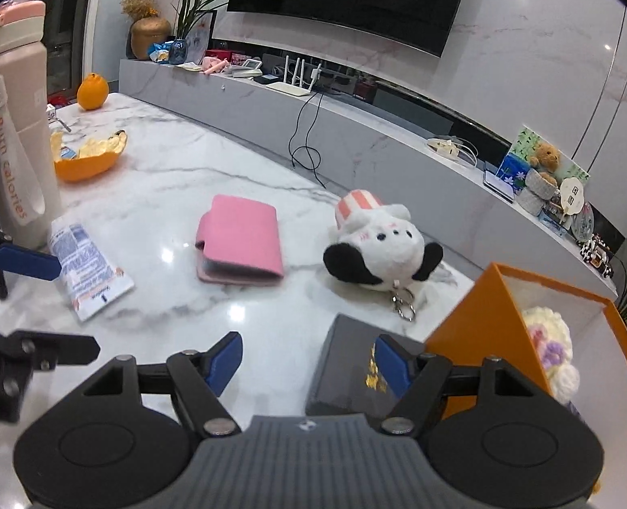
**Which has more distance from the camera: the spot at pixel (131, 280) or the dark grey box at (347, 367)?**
The spot at pixel (131, 280).

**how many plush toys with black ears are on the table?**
One

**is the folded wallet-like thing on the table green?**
No, it's pink.

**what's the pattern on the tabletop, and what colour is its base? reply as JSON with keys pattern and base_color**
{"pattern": "marble veining", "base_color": "white"}

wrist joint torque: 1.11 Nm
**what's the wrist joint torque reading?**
1.11 Nm

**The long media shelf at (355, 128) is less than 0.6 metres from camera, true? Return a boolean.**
False

